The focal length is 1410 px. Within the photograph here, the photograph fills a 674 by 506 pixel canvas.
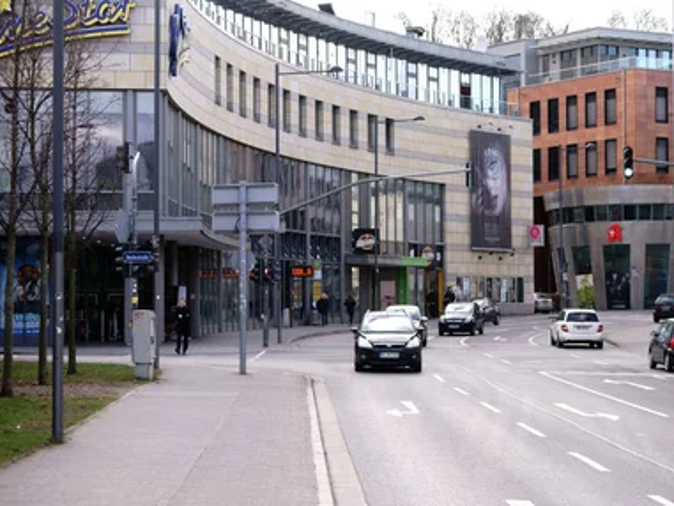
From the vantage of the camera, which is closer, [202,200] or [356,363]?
[356,363]

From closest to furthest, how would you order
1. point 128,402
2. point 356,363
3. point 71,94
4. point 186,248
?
point 128,402 → point 71,94 → point 356,363 → point 186,248

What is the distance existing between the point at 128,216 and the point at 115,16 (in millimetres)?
20708

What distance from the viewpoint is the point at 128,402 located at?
25174 mm

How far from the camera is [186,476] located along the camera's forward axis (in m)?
15.0

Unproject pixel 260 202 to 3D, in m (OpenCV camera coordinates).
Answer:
(-1.90, -1.26, 35.29)

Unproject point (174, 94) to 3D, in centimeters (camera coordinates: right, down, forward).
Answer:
(-626, -609, 5422)

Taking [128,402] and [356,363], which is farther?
[356,363]

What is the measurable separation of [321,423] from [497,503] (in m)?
9.04

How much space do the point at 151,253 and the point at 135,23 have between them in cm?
1896

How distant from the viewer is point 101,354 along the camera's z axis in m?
45.3

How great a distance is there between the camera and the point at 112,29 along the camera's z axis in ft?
166

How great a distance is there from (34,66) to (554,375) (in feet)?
57.2

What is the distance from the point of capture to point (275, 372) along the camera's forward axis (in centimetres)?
3675

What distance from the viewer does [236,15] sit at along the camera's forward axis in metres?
71.3

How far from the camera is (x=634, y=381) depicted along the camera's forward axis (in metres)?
36.2

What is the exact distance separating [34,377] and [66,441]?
43.4ft

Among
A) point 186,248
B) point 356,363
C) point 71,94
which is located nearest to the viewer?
point 71,94

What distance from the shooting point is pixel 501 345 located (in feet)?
190

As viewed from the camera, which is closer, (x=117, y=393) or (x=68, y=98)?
(x=117, y=393)

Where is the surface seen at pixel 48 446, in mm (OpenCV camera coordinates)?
(-3620, 2432, 17864)

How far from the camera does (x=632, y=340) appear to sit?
63.3 m

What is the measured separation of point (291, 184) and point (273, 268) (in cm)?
1133
